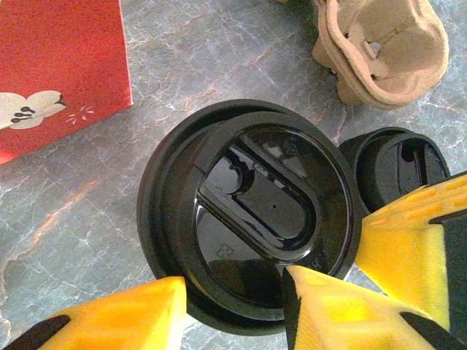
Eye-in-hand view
the red bag at (58, 65) left-right offset relative to the gripper	3.0 inches left
the red bag at (58, 65) forward separation from the jaw tips along the approach axis	2.3 inches
